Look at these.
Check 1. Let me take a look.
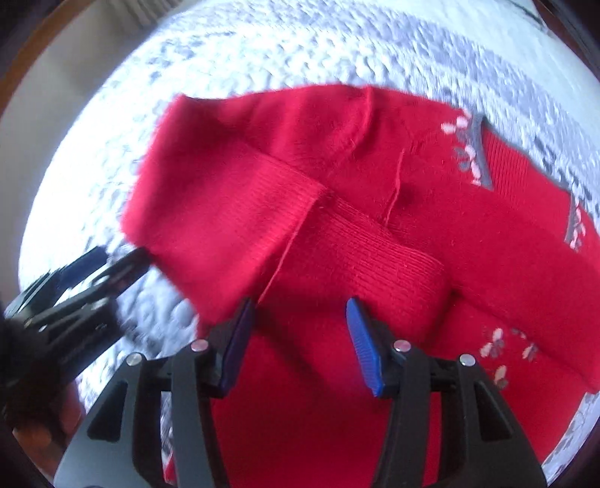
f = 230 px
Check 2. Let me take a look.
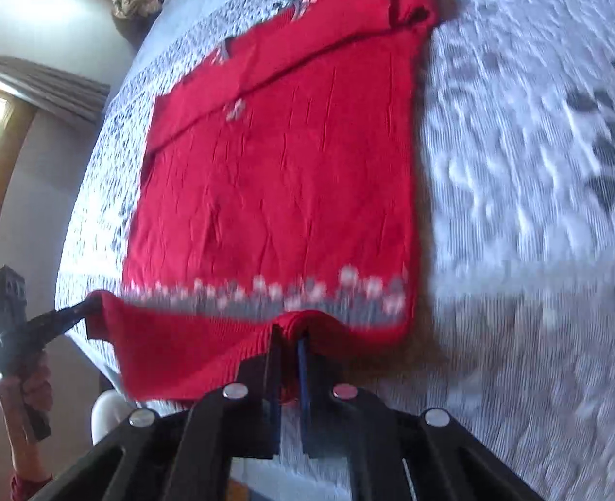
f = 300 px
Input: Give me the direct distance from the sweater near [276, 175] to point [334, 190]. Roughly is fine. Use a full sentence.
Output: A string stretched from the sweater near [276, 175] to point [334, 190] would measure 64 millimetres.
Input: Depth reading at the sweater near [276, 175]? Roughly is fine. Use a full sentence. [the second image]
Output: From where the picture was taken, the sweater near [276, 175] is about 257 millimetres away.
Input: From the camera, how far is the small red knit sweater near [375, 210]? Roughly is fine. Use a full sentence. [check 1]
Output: The camera sees the small red knit sweater near [375, 210] at a depth of 124 millimetres.
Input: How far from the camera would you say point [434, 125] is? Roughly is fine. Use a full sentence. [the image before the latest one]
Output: By my estimate, point [434, 125] is 142 millimetres from the camera.
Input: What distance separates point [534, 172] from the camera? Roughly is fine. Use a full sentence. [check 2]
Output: In camera coordinates, point [534, 172] has a depth of 136 millimetres.
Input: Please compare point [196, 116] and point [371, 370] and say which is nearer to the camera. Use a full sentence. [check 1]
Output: Comparing point [196, 116] with point [371, 370], the nearer to the camera is point [371, 370].
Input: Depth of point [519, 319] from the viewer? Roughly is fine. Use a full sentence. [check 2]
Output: Seen from the camera, point [519, 319] lies at a depth of 130 millimetres.
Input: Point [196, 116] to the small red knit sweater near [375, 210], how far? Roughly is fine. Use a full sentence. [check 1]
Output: From point [196, 116] to the small red knit sweater near [375, 210] it is 134 millimetres.
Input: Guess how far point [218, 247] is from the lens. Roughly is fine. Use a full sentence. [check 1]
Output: The camera sees point [218, 247] at a depth of 126 millimetres.
